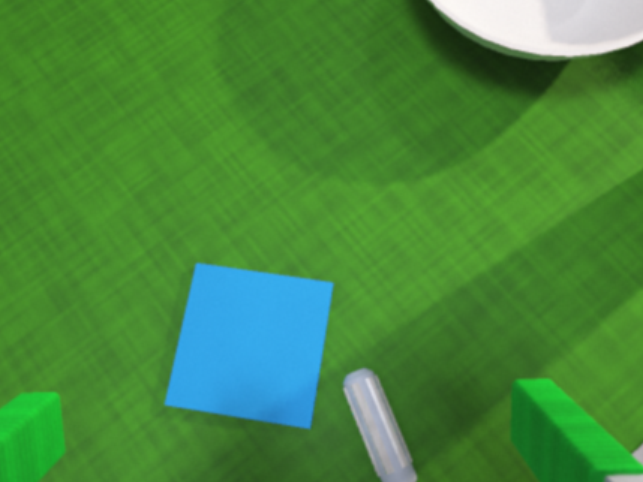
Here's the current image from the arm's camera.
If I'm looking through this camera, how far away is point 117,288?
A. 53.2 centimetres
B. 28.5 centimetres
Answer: B. 28.5 centimetres
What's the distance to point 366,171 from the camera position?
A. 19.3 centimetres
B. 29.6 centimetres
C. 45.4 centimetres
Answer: B. 29.6 centimetres
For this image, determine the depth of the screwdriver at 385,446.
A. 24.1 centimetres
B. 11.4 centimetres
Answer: A. 24.1 centimetres
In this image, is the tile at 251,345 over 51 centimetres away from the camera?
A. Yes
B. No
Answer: B. No
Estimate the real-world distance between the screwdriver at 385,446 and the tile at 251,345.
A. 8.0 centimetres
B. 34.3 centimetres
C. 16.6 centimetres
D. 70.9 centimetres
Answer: A. 8.0 centimetres
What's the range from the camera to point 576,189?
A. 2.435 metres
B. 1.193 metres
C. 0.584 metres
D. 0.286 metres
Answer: D. 0.286 metres
